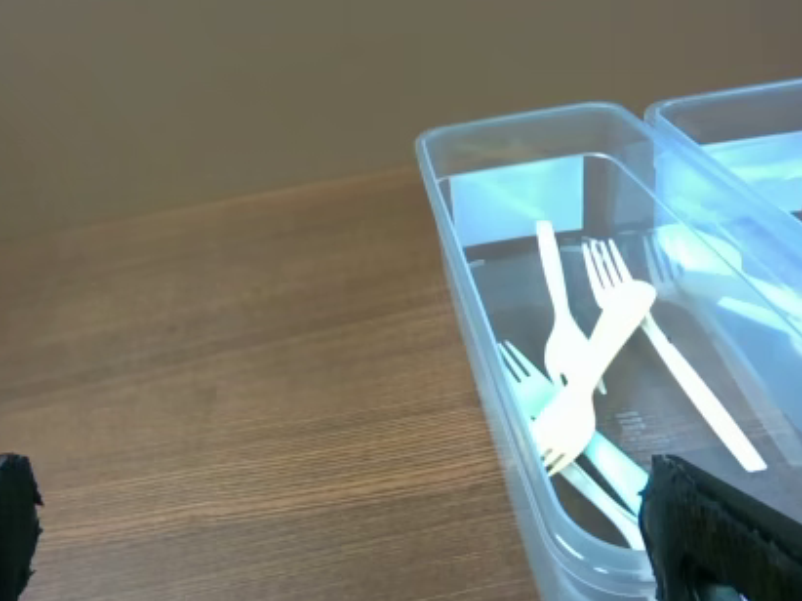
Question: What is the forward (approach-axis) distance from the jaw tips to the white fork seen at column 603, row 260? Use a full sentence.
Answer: The remaining forward travel before the fingers are even with the white fork seen at column 603, row 260 is 0.302 m.

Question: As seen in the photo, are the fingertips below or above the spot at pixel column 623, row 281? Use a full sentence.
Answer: In the photo, the fingertips are below the spot at pixel column 623, row 281.

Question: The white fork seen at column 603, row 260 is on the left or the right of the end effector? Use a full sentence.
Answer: Compared with the jaws, the white fork seen at column 603, row 260 is off to the right.

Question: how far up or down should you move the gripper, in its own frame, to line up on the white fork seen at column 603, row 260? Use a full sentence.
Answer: In gripper coordinates, the vertical correction needed to align with the white fork seen at column 603, row 260 is 0.109 m down.

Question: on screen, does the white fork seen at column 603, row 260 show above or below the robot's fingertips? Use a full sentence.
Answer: In the image, the white fork seen at column 603, row 260 is above the robot's fingertips.

